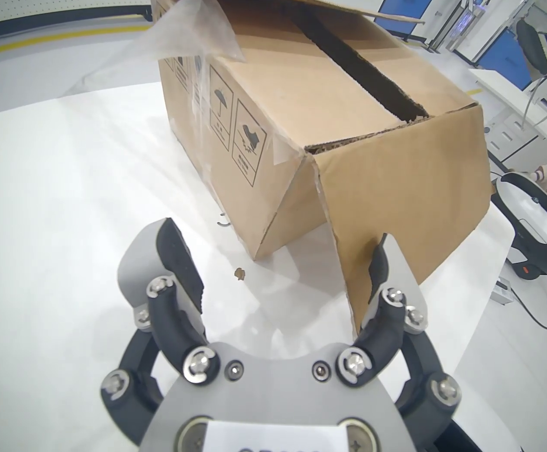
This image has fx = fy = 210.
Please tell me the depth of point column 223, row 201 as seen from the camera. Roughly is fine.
I'd estimate 24 cm.
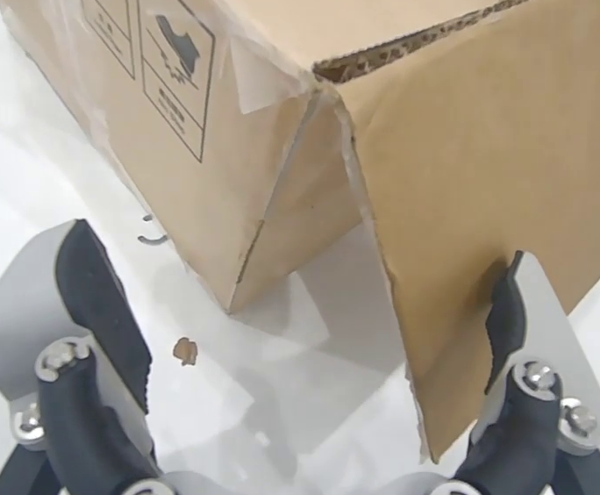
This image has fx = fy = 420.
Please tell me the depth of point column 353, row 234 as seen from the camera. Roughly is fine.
I'd estimate 26 cm.
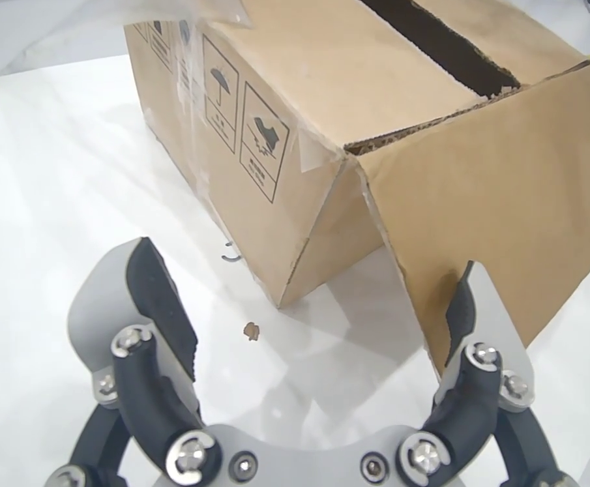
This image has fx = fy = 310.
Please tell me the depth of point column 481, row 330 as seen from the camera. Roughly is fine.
I'd estimate 9 cm.
